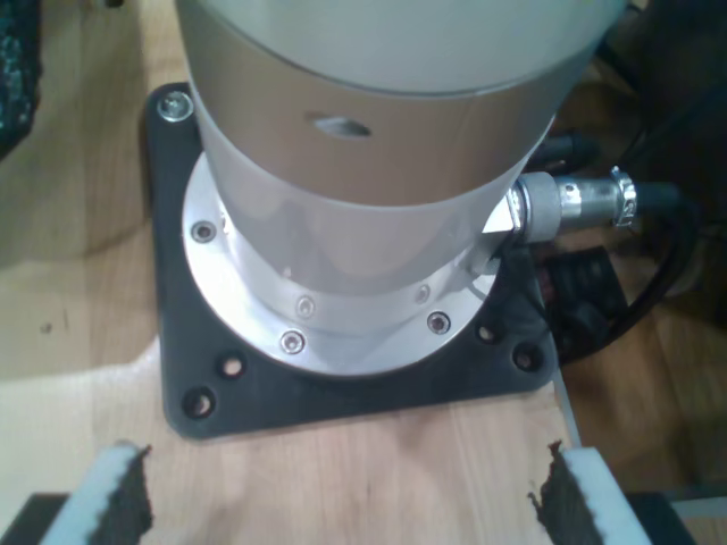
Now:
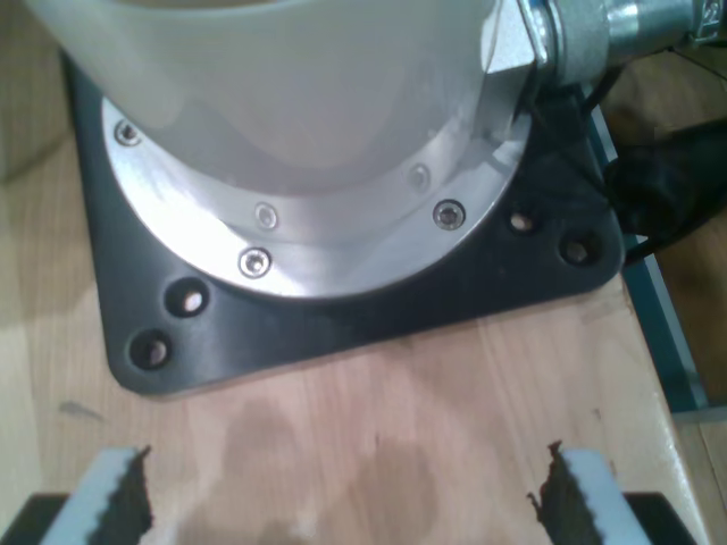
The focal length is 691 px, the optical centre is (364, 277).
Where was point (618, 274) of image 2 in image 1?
[552, 380]
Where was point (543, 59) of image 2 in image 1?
[518, 227]
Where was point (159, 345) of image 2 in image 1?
[203, 399]
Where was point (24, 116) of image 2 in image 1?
[106, 205]
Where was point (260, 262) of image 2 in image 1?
[295, 343]
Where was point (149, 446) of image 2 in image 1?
[187, 481]
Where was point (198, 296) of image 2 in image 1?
[238, 364]
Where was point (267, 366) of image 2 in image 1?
[289, 424]
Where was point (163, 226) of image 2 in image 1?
[223, 307]
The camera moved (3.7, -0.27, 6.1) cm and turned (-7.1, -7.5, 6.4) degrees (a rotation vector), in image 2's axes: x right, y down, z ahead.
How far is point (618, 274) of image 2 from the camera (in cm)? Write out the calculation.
Same point in image 1: (552, 380)
Lens distortion: small
With the camera's turn undone = (552, 380) rotated by (7.1, 7.5, -6.4) degrees = (657, 269)
Shift in x = 657 - 618 = 39 px
Pixels from centre = 657 - 364 = 293 px
Depth = (focal length * move right - pixels from centre * move ahead) / shift = (691 * 3.7 - 293 * 6.1) / 39 = (2556.7 - 1787.3) / 39 = 769.4 / 39 = 19.7 cm
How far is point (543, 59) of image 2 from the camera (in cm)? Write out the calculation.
Same point in image 1: (518, 227)
Lens distortion: small
With the camera's turn undone = (518, 227) rotated by (7.1, 7.5, -6.4) degrees = (608, 113)
Shift in x = 608 - 543 = 65 px
Pixels from centre = 608 - 364 = 244 px
Depth = (focal length * move right - pixels from centre * move ahead) / shift = (691 * 3.7 - 244 * 6.1) / 65 = (2556.7 - 1488.4) / 65 = 1068.3 / 65 = 16.4 cm
